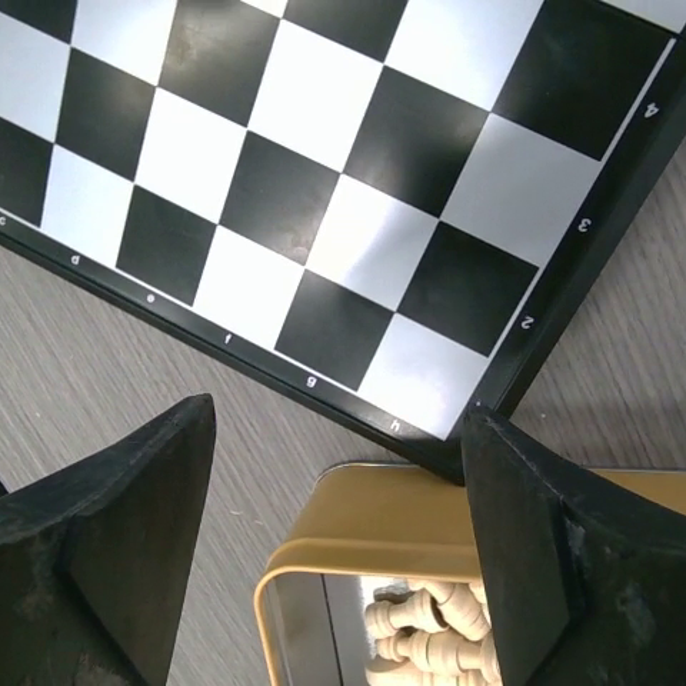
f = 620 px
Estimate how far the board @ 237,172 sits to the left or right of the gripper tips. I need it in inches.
Probably 1.2 in to the left.

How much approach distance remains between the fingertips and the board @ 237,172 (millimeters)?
79 mm in the pointing direction.

